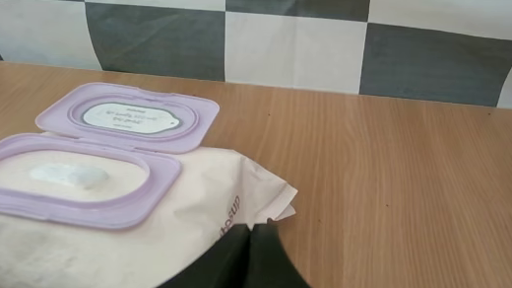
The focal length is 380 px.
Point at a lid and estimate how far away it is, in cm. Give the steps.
Location: (111, 114)
Endpoints: (53, 105), (208, 130)
Apparent span = sqrt((208 - 53)^2 + (130 - 105)^2) = 157 px
Physical span: about 10.9 cm
Depth = focal length * physical span / apparent span = 380 * 10.9 / 157 = 26.4 cm
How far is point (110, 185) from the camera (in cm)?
19.9
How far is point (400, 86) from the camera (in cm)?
42.6
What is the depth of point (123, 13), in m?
0.419
